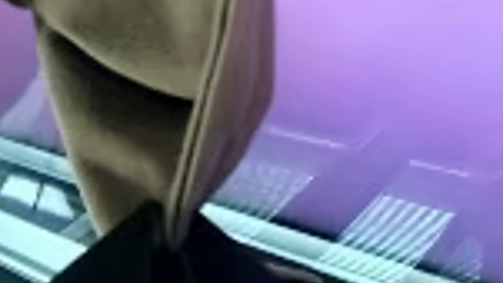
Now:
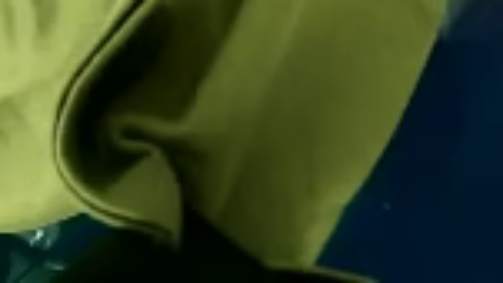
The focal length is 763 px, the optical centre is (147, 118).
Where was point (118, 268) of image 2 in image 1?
on the gripper
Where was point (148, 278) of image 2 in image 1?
on the gripper
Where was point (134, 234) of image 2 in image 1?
on the gripper
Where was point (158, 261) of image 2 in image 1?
on the gripper
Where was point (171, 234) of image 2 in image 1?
on the gripper
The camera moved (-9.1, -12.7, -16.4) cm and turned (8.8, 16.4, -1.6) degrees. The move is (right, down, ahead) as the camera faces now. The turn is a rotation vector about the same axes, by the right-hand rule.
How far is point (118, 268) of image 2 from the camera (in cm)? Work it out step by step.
In image 1: it moves with the camera, so can't triangulate
Depth ≈ 12.8 cm
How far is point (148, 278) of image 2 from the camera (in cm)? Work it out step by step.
In image 1: it moves with the camera, so can't triangulate
Depth ≈ 13.0 cm
